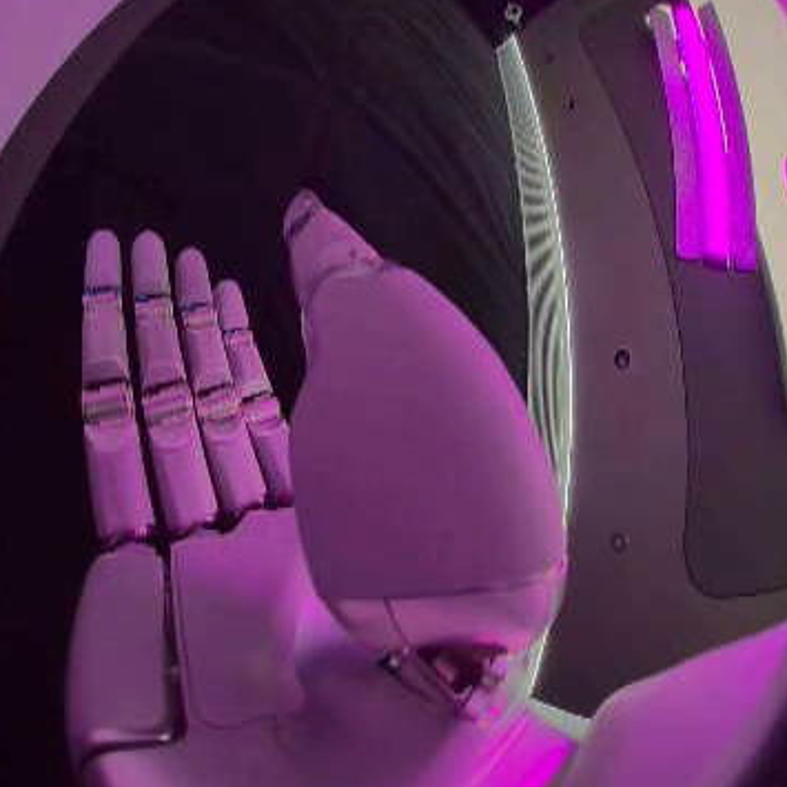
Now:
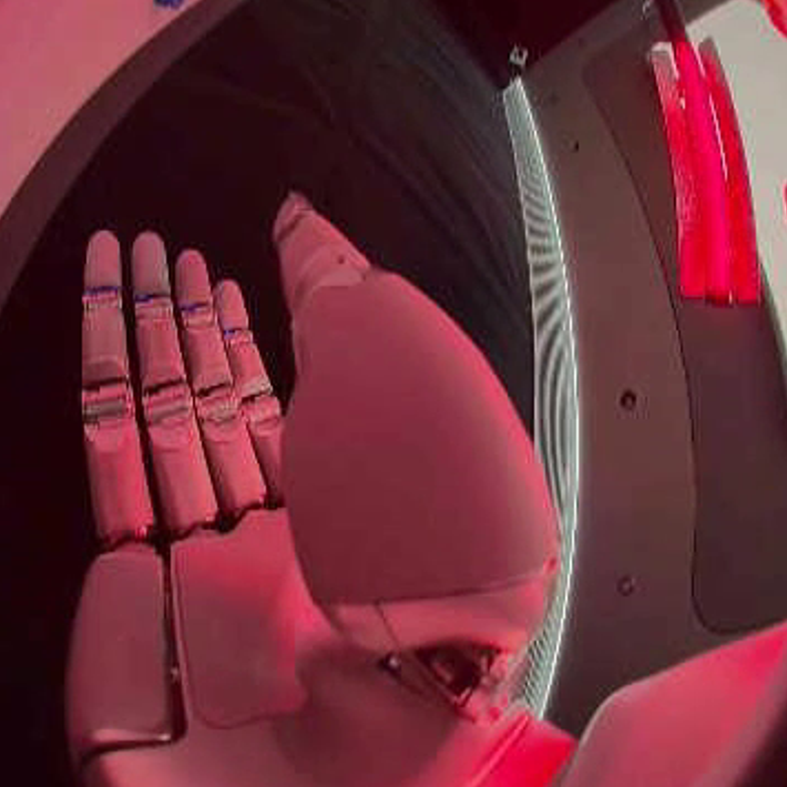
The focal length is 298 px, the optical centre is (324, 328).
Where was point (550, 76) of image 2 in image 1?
[546, 34]
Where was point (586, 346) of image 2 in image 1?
[580, 303]
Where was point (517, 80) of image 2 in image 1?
[512, 37]
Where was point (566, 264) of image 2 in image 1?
[560, 218]
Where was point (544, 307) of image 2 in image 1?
[538, 265]
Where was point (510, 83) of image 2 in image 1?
[505, 40]
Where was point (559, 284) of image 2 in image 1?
[554, 243]
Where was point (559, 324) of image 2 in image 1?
[554, 283]
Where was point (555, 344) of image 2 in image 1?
[550, 303]
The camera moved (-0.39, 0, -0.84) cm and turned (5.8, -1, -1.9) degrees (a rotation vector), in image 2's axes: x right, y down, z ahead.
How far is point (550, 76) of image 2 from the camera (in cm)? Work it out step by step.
Same point in image 1: (546, 34)
Lens distortion: too large to triangulate
Depth by eye ≈ 158.9 cm
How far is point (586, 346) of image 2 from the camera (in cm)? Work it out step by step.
Same point in image 1: (580, 303)
Lens distortion: too large to triangulate
Depth by eye ≈ 127.8 cm
